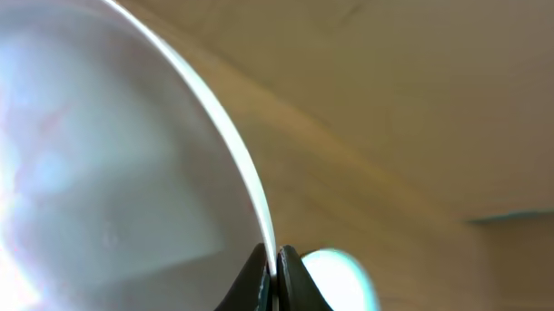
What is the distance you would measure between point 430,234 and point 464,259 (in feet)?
0.471

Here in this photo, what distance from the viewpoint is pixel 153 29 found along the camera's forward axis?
15.79 inches

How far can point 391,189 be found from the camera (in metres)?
0.616

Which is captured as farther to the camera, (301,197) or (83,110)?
(301,197)

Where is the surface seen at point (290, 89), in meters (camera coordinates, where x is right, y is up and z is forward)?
(0.023, 0.114, 0.507)

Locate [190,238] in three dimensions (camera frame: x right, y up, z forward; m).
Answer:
(-0.033, -0.032, 0.112)

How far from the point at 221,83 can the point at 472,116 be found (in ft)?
1.354

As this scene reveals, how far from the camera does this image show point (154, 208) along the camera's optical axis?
4.60 inches

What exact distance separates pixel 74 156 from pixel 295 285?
0.111 metres

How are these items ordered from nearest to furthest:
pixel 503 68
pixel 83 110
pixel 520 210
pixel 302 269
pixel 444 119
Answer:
1. pixel 302 269
2. pixel 83 110
3. pixel 503 68
4. pixel 444 119
5. pixel 520 210

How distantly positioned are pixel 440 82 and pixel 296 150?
242mm

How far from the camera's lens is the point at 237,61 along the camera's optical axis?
472mm

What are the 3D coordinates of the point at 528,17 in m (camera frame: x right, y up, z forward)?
(0.295, 0.162, 0.344)

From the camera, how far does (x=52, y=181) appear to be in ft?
0.427

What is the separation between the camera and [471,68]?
41.4cm

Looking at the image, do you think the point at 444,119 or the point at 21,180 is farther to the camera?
the point at 444,119

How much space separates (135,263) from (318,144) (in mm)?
428

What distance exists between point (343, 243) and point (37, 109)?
1.471 ft

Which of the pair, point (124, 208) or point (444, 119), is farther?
point (444, 119)

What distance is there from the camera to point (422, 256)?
603 mm

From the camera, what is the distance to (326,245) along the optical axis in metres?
0.460

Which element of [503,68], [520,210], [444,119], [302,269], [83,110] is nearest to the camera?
[302,269]

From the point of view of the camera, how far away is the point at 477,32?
36.9cm
